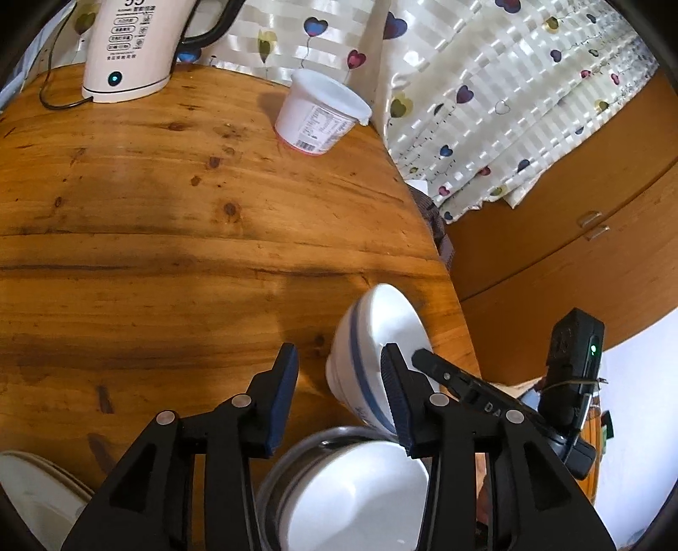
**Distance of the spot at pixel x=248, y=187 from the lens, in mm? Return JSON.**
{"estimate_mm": 240}

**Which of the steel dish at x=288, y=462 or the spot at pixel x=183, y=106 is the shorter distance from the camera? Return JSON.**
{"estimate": "steel dish at x=288, y=462"}

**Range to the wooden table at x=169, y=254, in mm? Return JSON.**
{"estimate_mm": 169}

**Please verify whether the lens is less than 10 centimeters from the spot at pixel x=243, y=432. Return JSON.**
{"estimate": true}

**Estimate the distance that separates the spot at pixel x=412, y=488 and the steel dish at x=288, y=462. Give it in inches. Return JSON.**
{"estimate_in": 4.0}

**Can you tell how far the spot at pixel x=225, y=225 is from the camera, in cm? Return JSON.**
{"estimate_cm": 20.8}

